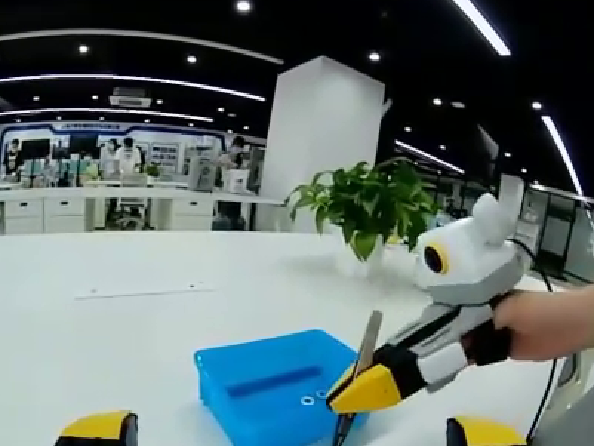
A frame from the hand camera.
**Question:** the depth at the spot at (283, 61)? Roughly is fine. Reply in plain English.
**Answer:** The spot at (283, 61) appears at a camera distance of 3574 mm.

**Question:** From where this photo was taken, how far away is the spot at (320, 433)? Roughly is fine. Reply in plain English.
**Answer:** Along the camera's viewing axis, the spot at (320, 433) is 236 mm out.

**Question:** What is the depth value of the spot at (517, 328)? Roughly is fine. Reply in plain English.
**Answer:** Seen from the camera, the spot at (517, 328) lies at a depth of 180 mm.

**Question:** How far are the spot at (283, 61) and the spot at (105, 92) from each other? Roughly is fine. Reply in plain English.
**Answer:** As the crow flies, the spot at (283, 61) to the spot at (105, 92) is 3209 mm.

**Question:** Straight-line distance, the spot at (197, 212) to the spot at (517, 328)? Roughly is fine. Reply in plain English.
**Answer:** The Euclidean distance from the spot at (197, 212) to the spot at (517, 328) measures 2713 mm.

**Question:** How far off is the spot at (105, 92) from whoever took this picture? Roughly is fine. Reply in plain English.
**Answer:** Relative to the camera, the spot at (105, 92) sits at a depth of 4359 mm.

**Question:** How much extra distance from the camera does the spot at (197, 212) have compared with the spot at (375, 372)? Roughly is fine. Reply in plain English.
**Answer:** Along the optical axis, the spot at (197, 212) is offset behind the spot at (375, 372) by 2493 mm.

**Question:** What's the depth of the spot at (376, 209) in this frame? Roughly is fine. Reply in plain English.
**Answer:** The range from the camera to the spot at (376, 209) is 739 mm.

